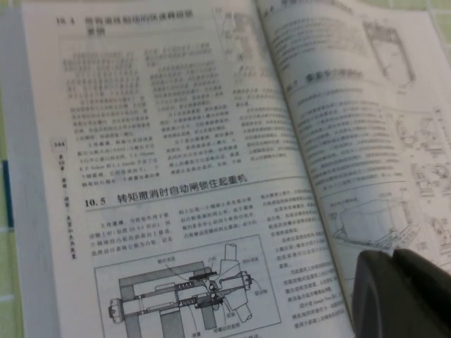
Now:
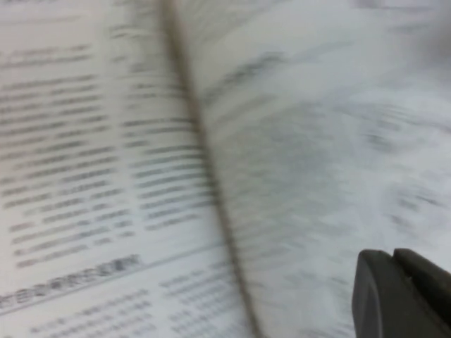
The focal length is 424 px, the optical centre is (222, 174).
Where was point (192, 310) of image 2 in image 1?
[282, 216]
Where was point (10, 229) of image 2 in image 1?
[167, 150]
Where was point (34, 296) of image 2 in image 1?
[180, 191]
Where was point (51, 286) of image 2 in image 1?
[191, 187]
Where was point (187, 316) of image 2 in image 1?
[278, 219]
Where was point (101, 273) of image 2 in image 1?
[221, 183]
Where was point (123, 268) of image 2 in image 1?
[235, 182]
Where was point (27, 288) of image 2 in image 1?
[177, 186]
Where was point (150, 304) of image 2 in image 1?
[253, 207]
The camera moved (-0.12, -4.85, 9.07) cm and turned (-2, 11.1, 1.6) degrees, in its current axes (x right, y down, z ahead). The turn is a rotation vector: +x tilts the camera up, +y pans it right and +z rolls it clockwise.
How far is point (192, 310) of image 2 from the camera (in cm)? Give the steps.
Match in image 1: (282, 216)
Lens distortion: small
With the camera's turn undone = (282, 216) rotated by (2, -11.1, -1.6) degrees = (200, 200)
Disparity in y = 200 - 310 = -110 px
Pixels from centre = 200 - 174 = 26 px
Depth = (focal length * move down - pixels from centre * move ahead) / disparity = (424 * (-4.85) - 26 * 9.07) / (-110) = (-2056.4 - 235.82) / (-110) = -2292.22 / (-110) = 20.8 cm
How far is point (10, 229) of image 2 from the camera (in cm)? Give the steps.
Match in image 1: (167, 150)
Lens distortion: small
With the camera's turn undone = (167, 150) rotated by (2, -11.1, -1.6) degrees = (79, 136)
Disparity in y = 136 - 229 = -93 px
Pixels from centre = 136 - 174 = -38 px
Depth = (focal length * move down - pixels from centre * move ahead) / disparity = (424 * (-4.85) - (-38) * 9.07) / (-93) = (-2056.4 - (-344.66)) / (-93) = -1711.74 / (-93) = 18.4 cm
